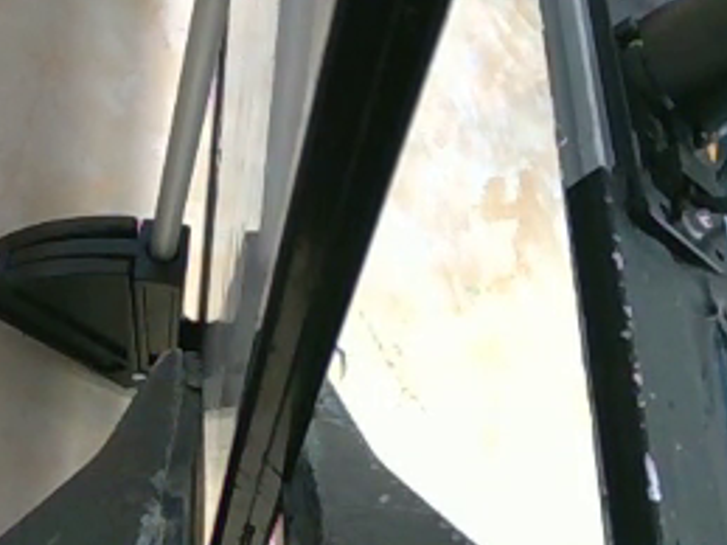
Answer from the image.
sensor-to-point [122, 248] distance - 23.0cm
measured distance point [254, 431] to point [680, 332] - 40.3cm
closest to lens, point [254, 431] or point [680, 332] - Point [254, 431]
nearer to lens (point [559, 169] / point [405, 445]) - Point [405, 445]
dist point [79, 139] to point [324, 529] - 19.6cm
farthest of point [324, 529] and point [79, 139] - Point [79, 139]
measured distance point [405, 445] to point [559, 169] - 18.9cm
